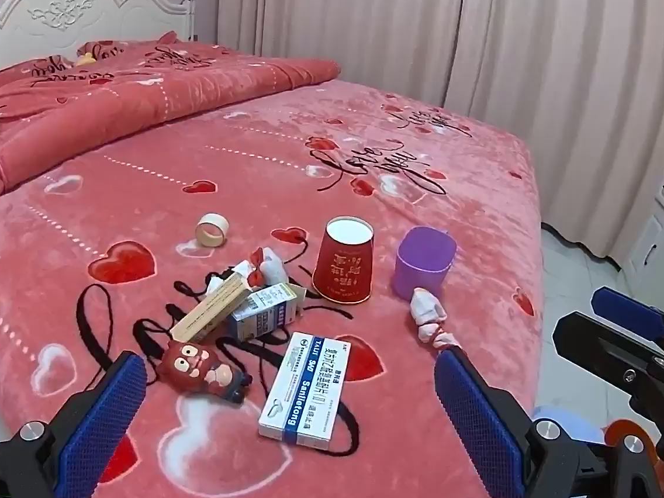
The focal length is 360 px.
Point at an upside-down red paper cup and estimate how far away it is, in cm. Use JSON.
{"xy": [345, 262], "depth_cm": 37.0}
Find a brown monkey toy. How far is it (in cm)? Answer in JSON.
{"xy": [201, 366], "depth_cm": 28.5}
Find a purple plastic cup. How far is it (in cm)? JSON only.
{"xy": [423, 261], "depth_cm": 40.6}
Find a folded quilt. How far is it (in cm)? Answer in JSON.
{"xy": [128, 115], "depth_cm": 78.9}
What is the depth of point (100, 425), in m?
0.078
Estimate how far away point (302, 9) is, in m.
1.779
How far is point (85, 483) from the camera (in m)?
0.065
